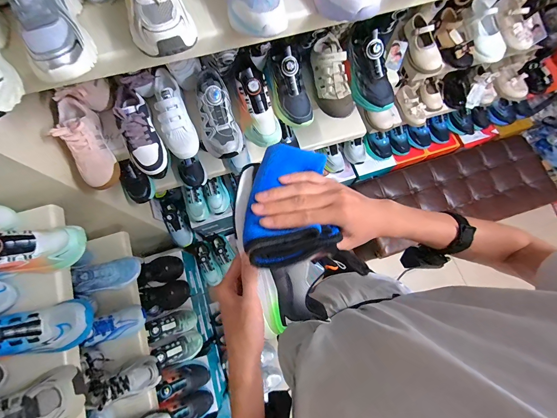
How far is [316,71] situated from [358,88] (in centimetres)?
12.7

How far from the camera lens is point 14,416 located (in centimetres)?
43.5

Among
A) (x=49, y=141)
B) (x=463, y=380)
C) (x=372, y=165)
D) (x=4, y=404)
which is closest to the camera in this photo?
(x=463, y=380)

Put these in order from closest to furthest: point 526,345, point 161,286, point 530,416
point 530,416 → point 526,345 → point 161,286

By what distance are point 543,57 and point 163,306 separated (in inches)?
76.54

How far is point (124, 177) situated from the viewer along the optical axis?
0.88 meters

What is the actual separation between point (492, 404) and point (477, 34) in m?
1.03

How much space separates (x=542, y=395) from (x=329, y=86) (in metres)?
0.72

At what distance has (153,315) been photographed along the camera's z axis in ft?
3.26

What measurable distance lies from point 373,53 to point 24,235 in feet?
3.04

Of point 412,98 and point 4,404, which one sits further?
point 412,98

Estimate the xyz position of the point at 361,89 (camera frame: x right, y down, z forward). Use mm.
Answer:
(234, -338, 739)

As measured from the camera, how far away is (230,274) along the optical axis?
348mm

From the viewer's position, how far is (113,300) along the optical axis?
2.717 ft

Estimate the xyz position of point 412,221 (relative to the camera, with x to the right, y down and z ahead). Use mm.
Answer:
(185, 18, 360)

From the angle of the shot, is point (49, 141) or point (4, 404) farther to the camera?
point (49, 141)

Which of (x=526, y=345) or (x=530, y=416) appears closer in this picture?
(x=530, y=416)

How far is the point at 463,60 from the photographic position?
2.571ft

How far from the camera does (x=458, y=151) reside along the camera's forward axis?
1.33 m

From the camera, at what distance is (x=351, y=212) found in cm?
29.4

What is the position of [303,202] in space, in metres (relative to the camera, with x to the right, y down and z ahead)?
(0.028, -0.007, 0.292)

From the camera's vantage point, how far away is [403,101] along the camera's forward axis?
108.3cm

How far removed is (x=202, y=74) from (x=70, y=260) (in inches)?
21.89
